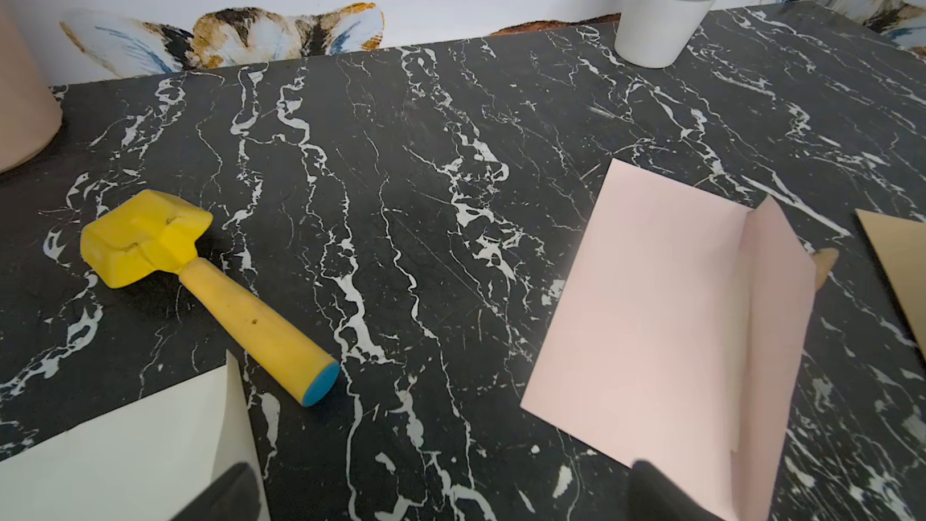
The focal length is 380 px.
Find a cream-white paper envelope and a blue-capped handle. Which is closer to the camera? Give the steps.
Cream-white paper envelope: at (104, 496), depth ≈ 17.2 cm
Blue-capped handle: at (192, 277), depth ≈ 20.9 cm
Compare the depths: 17.2 < 20.9
Answer: cream-white paper envelope
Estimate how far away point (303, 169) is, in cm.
30.0
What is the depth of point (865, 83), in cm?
40.6
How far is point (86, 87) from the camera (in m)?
0.351
